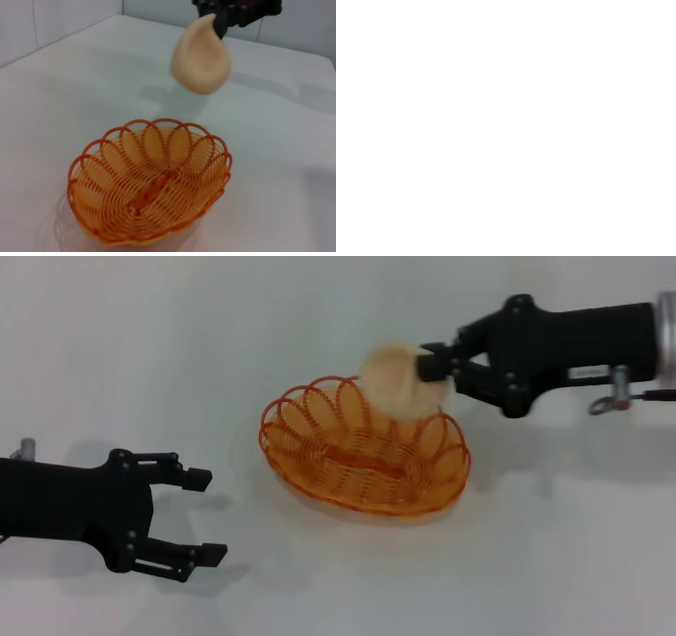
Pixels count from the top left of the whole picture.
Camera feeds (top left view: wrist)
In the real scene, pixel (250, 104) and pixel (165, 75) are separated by 0.170 m, point to point.
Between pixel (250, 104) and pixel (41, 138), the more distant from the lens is pixel (250, 104).
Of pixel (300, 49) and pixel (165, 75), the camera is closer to pixel (165, 75).
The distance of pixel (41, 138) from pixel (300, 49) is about 0.727 m.
